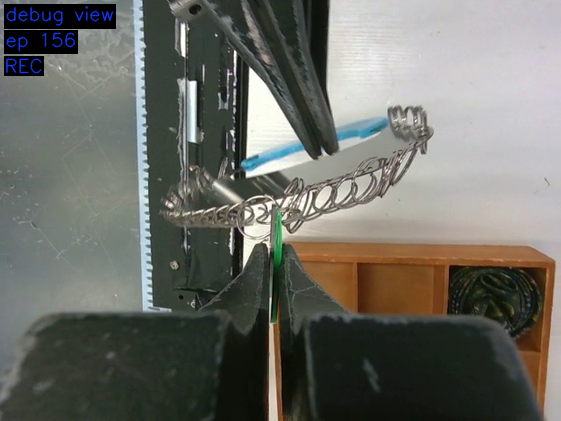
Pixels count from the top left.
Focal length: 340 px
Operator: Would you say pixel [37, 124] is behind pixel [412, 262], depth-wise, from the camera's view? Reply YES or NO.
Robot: YES
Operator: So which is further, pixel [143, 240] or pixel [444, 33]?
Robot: pixel [143, 240]
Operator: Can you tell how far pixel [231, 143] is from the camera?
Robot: 39.3 cm
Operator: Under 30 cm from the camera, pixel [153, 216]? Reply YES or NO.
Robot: NO
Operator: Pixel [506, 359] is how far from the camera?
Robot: 3.2 cm
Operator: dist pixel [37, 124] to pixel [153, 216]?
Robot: 20.1 cm
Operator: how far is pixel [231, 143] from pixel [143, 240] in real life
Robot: 17.4 cm
